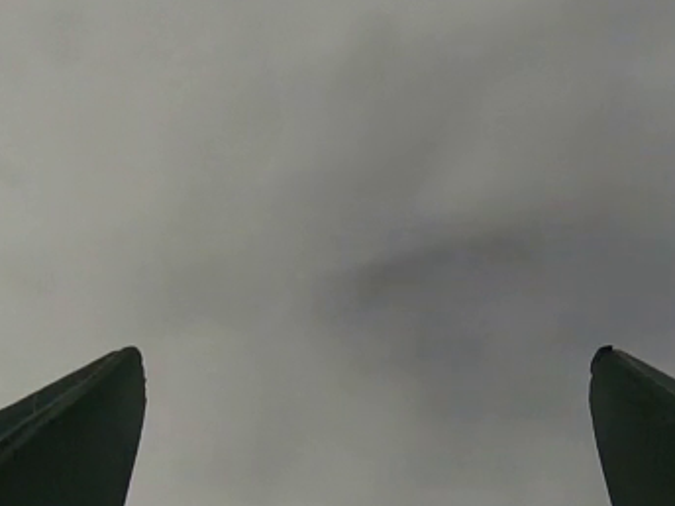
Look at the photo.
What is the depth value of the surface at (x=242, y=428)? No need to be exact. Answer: Approx. 207 mm
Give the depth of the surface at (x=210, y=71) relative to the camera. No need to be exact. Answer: Approx. 180 mm
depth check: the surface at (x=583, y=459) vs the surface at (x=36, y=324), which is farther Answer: The surface at (x=36, y=324)
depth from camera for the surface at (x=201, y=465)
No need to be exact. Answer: Approx. 214 mm
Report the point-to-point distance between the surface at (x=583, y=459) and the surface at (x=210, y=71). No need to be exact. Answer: Approx. 128 mm
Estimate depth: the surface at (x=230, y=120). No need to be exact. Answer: Approx. 182 mm
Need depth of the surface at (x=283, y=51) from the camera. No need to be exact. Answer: Approx. 174 mm
